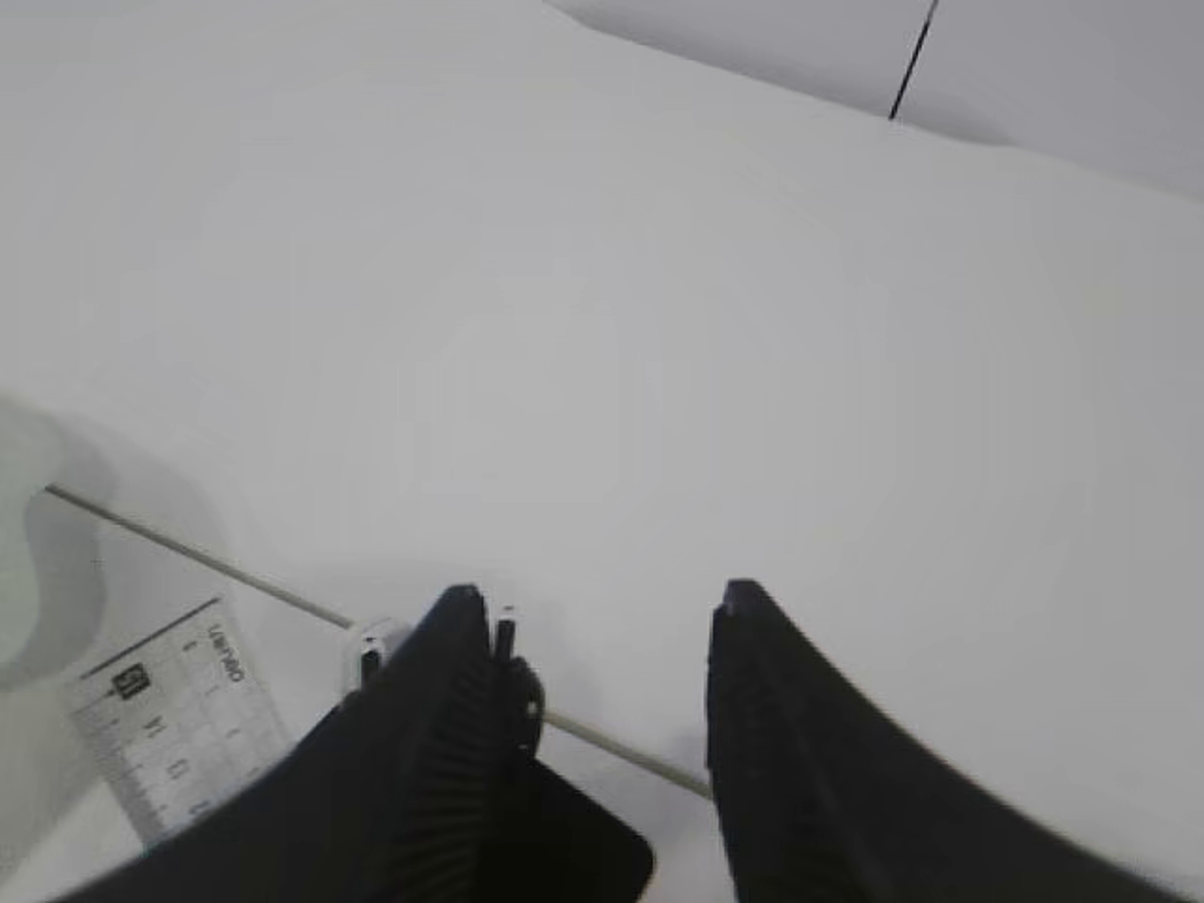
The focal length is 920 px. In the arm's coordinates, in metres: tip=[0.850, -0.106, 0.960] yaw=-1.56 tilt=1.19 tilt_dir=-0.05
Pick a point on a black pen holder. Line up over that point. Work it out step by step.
Black pen holder: pixel (567, 849)
Going straight down, the gripper lands at: (513, 867)
Gap right in the picture: about 0.011 m
Gap up in the picture: about 0.003 m
Picture right, in the arm's axes = (cos(yaw), sin(yaw)) = (cos(-1.56), sin(-1.56)) = (0.011, -1.000)
Picture up, in the arm's axes = (-sin(yaw), cos(yaw)) = (1.000, 0.011)
Move = gap right * picture right + gap up * picture up = 0.011 * (0.011, -1.000) + 0.003 * (1.000, 0.011) = (0.003, -0.011) m
New position = tip + move = (0.850, -0.106) + (0.003, -0.011) = (0.853, -0.117) m
Length of the move = sqrt(0.003^2 + (-0.011)^2) = 0.011 m
Lined up before the move (within 0.02 m)? 0.011 < 0.02, so yes
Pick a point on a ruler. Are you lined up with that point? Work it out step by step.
Ruler: pixel (179, 736)
Going straight down, the gripper lands at: (513, 867)
Gap right in the picture: about -0.064 m
Gap up in the picture: about 0.010 m
Picture right, in the arm's axes = (cos(yaw), sin(yaw)) = (cos(-1.56), sin(-1.56)) = (0.011, -1.000)
Picture up, in the arm's axes = (-sin(yaw), cos(yaw)) = (1.000, 0.011)
Move = gap right * picture right + gap up * picture up = -0.064 * (0.011, -1.000) + 0.010 * (1.000, 0.011) = (0.009, 0.064) m
New position = tip + move = (0.850, -0.106) + (0.009, 0.064) = (0.859, -0.042) m
Length of the move = sqrt(0.009^2 + 0.064^2) = 0.065 m
Lined up (within 0.02 m)? 0.065 >= 0.02, so no
